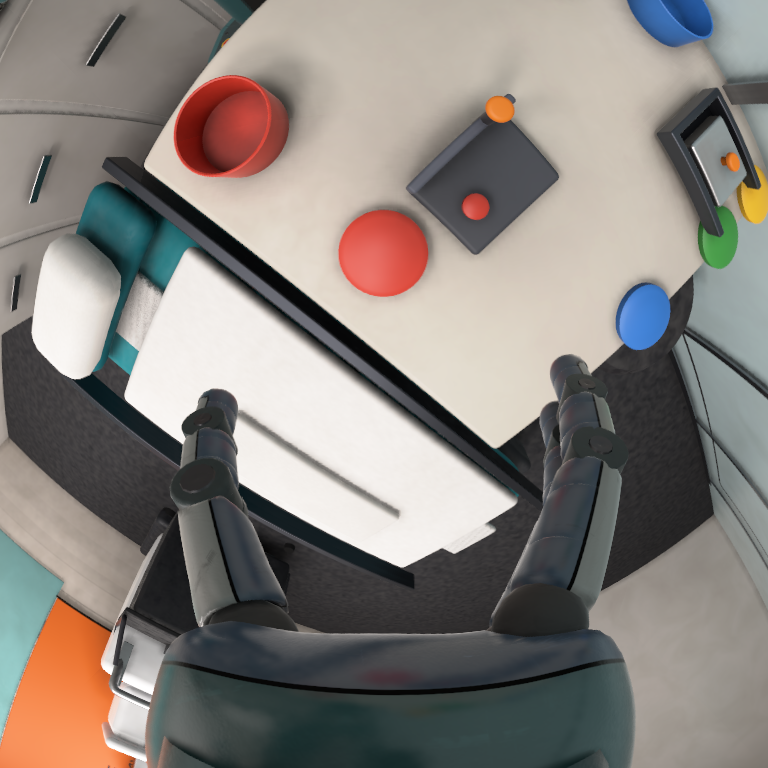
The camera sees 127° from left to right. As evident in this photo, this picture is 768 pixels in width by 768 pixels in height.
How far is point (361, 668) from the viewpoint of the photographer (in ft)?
0.101

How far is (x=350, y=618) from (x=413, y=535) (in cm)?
227.6

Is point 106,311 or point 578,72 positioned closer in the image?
point 578,72

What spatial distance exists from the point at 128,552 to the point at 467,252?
3278 mm

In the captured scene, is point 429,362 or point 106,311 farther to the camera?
point 106,311

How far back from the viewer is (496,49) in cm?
21.4

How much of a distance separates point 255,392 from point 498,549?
1.883m

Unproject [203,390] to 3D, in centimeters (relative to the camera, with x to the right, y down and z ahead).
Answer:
(-46.3, 1.7, 80.5)

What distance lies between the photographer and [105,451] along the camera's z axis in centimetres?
164.8

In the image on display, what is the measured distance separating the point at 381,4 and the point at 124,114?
3.090ft

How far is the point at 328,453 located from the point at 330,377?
0.234 metres

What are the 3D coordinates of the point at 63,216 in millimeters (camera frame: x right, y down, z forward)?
(-987, -516, 644)

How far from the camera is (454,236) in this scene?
324 mm

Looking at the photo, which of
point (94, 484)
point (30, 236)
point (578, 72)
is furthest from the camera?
point (94, 484)

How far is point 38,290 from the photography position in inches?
18.93

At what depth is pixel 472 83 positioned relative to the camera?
0.239 metres

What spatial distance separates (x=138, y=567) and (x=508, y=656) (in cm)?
330.8

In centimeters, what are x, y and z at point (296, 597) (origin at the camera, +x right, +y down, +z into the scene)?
(-72.6, 177.2, 242.9)

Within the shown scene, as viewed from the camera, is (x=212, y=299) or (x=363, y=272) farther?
(x=212, y=299)

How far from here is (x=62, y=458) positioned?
1.745m

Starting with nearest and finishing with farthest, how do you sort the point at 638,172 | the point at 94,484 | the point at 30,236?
1. the point at 638,172
2. the point at 30,236
3. the point at 94,484

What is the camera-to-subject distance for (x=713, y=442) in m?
1.252

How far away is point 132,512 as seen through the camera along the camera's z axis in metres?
1.970
